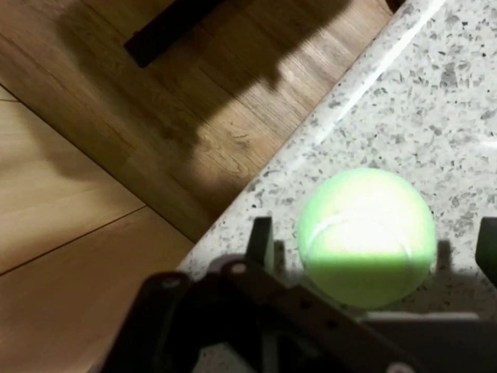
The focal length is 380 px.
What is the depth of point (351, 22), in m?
1.05
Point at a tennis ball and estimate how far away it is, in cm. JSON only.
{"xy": [367, 244], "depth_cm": 16.3}
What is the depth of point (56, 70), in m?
1.06
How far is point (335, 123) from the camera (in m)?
0.22
